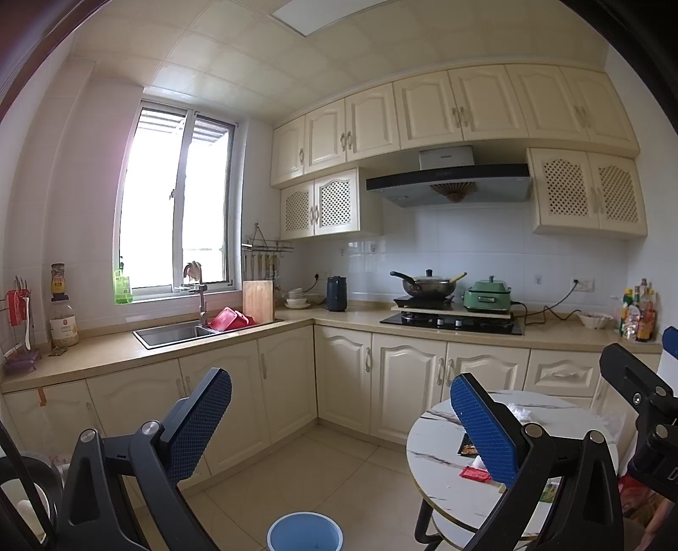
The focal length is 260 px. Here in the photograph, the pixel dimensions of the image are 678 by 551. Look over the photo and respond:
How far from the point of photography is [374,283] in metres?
2.08

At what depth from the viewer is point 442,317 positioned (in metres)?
1.39

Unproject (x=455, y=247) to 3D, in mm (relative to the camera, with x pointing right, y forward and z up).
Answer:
(787, 1712, 363)

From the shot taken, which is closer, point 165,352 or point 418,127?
point 165,352

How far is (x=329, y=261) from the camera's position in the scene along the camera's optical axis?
2.29 m

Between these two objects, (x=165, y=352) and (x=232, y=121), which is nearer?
(x=165, y=352)

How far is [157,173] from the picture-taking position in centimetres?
137.2

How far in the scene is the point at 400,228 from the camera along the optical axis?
192.3cm

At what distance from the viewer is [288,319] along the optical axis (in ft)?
5.44

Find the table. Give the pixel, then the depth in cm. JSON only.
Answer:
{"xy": [432, 462], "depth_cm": 43.7}

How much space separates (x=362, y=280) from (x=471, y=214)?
979 millimetres

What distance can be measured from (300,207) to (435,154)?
1.14 m

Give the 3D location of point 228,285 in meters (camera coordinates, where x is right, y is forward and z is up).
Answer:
(-0.824, 1.863, 0.109)

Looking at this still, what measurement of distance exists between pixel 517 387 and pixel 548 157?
49.98 inches

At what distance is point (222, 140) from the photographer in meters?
1.77

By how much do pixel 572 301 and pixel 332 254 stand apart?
190.0 centimetres

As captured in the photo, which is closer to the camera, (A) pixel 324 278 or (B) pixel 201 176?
(B) pixel 201 176

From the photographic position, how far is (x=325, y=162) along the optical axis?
5.748ft
